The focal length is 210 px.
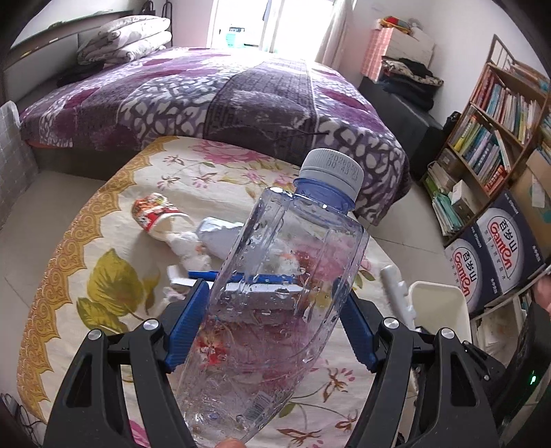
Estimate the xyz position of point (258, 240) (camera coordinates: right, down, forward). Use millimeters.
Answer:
(-5, 5, 84)

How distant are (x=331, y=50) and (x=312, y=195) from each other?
2393mm

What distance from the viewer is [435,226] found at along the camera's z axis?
0.89 meters

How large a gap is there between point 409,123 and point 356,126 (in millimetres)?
921

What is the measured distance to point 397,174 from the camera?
48.3cm

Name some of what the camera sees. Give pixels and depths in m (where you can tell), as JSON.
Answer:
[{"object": "flowered table", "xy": [103, 262], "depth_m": 0.242}, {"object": "red noodle cup", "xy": [155, 214], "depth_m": 0.240}, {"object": "purple cover", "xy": [224, 97], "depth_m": 0.446}, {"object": "bin", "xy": [441, 310], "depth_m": 0.373}, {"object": "clear plastic bottle", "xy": [286, 296]}, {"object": "bookshelf", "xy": [499, 121]}]

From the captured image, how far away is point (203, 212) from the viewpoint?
1.077ft

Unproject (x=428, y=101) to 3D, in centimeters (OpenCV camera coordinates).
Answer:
(131.7, -105.9, 116.7)

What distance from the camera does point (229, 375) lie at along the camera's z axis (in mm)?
80

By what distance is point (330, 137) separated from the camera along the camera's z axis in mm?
458

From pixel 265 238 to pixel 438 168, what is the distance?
4.298ft

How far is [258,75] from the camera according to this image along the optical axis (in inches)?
23.46

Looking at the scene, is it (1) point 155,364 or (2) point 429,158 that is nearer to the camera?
(1) point 155,364

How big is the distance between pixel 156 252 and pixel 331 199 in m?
0.27

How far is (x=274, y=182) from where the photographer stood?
40.2cm

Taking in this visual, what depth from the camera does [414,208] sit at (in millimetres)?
936

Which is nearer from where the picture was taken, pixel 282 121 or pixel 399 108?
pixel 282 121

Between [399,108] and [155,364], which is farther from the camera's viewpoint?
[399,108]
